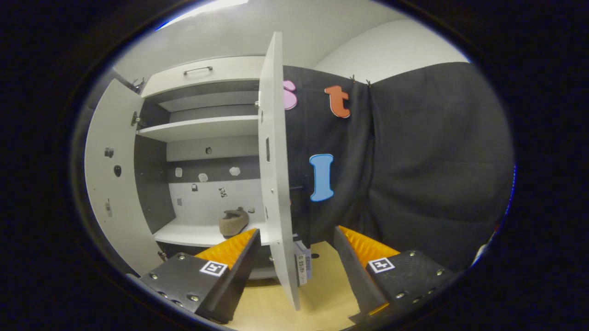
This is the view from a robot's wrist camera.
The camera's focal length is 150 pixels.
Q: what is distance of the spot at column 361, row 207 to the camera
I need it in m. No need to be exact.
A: 1.01 metres
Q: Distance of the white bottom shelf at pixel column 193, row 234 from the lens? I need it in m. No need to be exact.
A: 0.43 metres
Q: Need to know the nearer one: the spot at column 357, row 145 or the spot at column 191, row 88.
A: the spot at column 191, row 88
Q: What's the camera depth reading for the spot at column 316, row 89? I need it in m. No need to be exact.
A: 0.89 metres
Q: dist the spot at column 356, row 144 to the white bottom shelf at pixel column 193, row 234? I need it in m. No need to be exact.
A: 1.08 metres
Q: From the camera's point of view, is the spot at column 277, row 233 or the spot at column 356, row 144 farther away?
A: the spot at column 356, row 144
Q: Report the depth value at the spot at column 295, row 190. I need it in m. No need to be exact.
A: 0.86 metres
